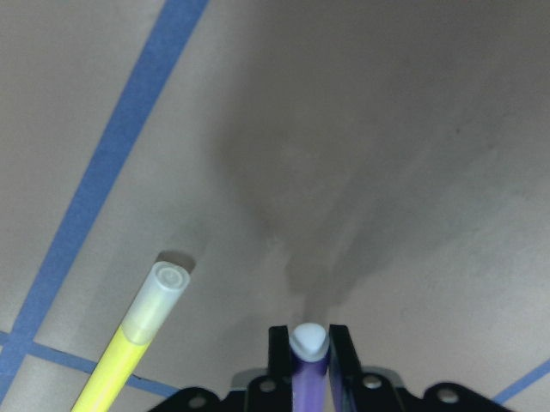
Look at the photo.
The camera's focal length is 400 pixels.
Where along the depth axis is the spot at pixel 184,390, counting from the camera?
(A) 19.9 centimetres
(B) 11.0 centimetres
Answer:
B
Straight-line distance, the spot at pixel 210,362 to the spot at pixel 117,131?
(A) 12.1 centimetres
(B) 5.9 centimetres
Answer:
A
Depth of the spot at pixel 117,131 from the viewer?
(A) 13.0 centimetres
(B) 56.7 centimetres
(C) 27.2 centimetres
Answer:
A
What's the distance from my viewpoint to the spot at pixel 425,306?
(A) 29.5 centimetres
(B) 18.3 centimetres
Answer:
B
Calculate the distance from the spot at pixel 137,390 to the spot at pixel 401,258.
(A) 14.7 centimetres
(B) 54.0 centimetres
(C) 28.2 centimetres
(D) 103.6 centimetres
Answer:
A
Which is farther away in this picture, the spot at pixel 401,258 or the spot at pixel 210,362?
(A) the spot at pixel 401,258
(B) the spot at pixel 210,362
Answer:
B
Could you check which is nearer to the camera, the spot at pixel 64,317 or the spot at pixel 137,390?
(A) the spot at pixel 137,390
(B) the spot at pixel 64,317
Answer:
B
